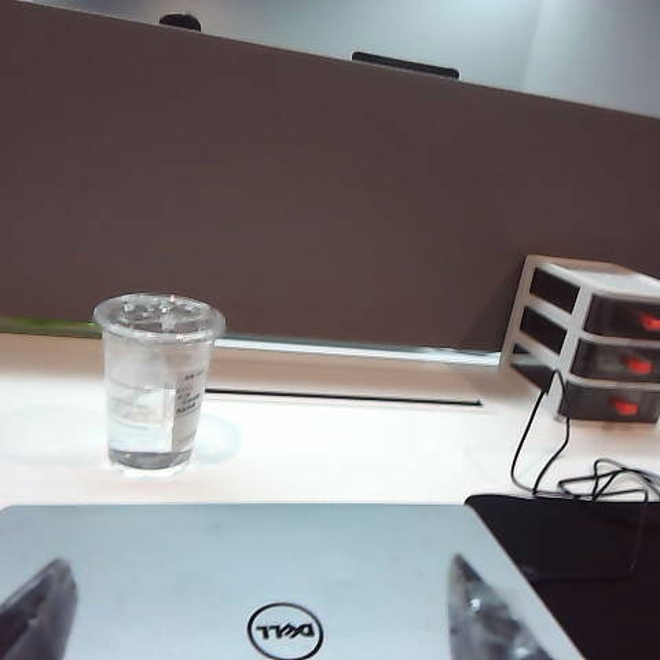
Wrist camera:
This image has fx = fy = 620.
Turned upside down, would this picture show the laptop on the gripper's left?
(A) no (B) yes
A

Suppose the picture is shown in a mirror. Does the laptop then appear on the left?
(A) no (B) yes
A

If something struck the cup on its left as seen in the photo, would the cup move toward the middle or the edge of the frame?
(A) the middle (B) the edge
A

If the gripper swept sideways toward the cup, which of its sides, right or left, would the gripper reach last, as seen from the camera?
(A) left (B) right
A

